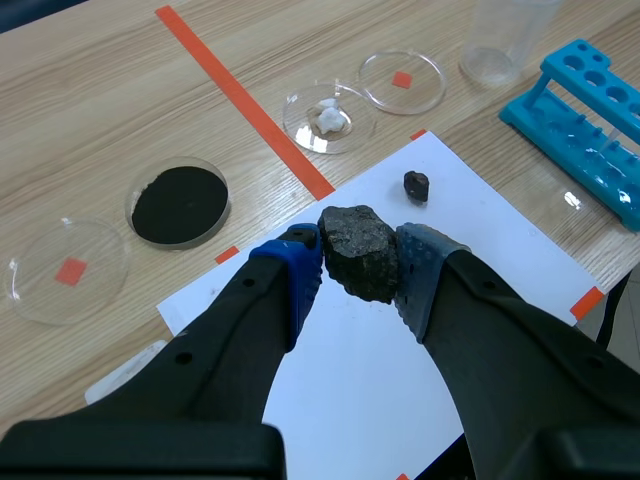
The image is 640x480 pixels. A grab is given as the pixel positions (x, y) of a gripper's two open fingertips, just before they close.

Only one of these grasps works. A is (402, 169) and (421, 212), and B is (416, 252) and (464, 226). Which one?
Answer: A

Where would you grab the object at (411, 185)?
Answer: [[389, 180], [439, 199]]

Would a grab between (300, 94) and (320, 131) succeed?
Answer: No

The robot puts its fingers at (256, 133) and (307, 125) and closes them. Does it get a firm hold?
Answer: No

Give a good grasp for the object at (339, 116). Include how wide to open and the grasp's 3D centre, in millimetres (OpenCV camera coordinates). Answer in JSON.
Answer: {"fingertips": [[303, 123], [353, 114]], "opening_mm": 51, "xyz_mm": [6, -127, 388]}

